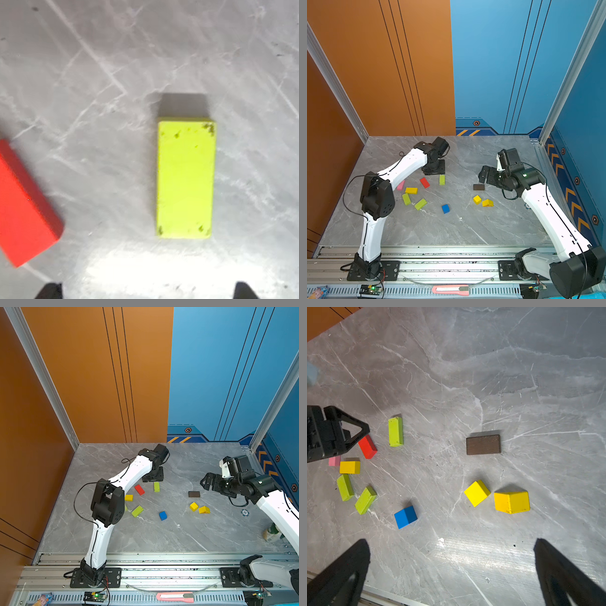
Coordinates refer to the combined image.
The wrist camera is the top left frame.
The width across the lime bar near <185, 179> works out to 0.030 m.
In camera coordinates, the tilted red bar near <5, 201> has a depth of 0.167 m.
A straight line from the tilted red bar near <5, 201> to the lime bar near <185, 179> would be 0.096 m long.
